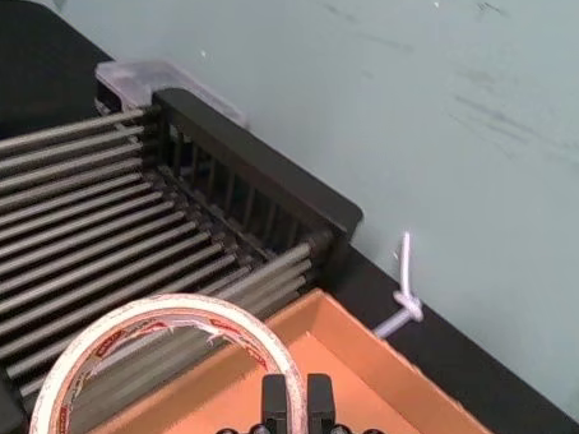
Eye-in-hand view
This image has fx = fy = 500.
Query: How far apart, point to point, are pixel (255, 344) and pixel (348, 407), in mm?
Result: roughly 166mm
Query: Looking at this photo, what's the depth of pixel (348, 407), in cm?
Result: roughly 32.1cm
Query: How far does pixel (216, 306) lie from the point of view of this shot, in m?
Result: roughly 0.186m
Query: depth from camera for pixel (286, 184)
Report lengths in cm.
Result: roughly 35.4cm
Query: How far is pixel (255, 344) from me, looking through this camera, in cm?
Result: roughly 18.3cm
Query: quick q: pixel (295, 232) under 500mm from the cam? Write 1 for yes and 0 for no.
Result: 1
